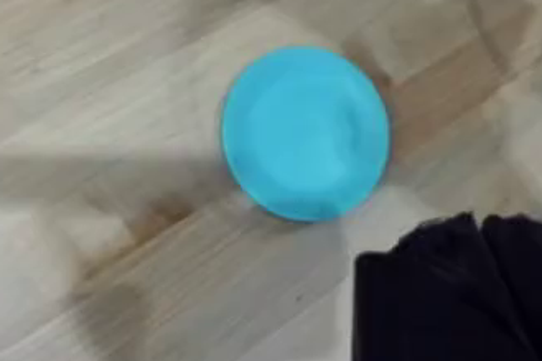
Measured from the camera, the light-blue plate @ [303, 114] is 396 mm away.
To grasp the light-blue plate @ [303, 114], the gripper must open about 114 mm.
